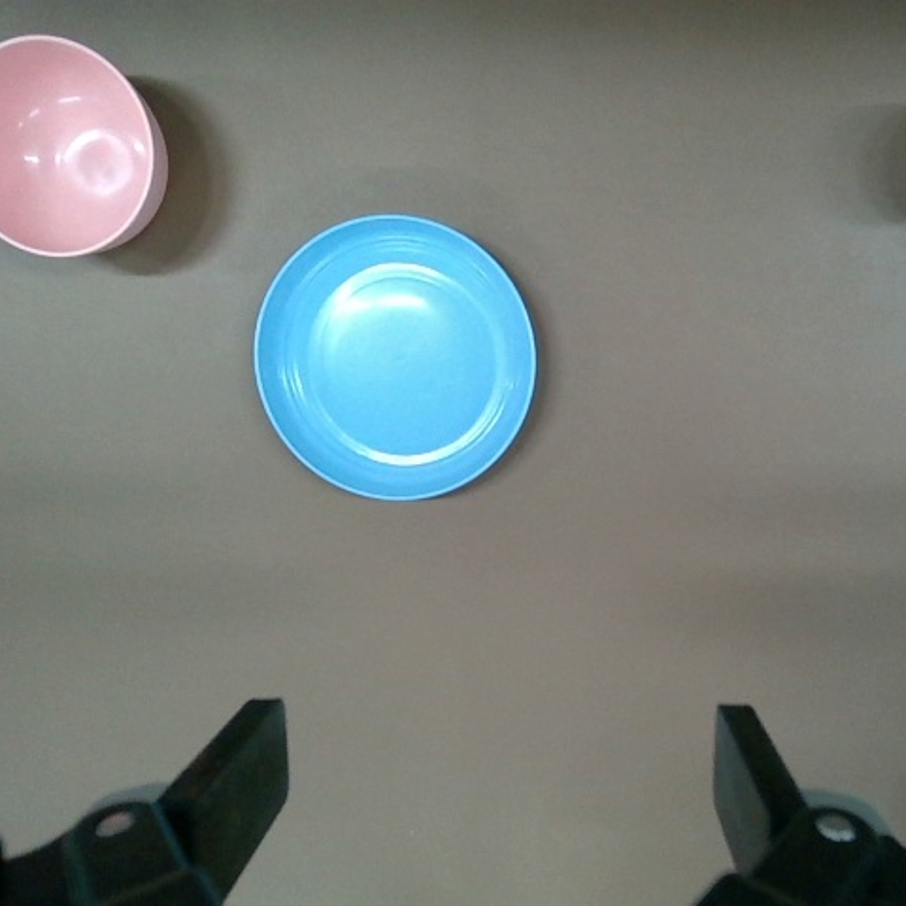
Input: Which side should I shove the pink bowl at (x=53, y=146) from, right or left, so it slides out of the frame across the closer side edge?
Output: Right
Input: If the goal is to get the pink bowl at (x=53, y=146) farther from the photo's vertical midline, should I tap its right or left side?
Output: Right
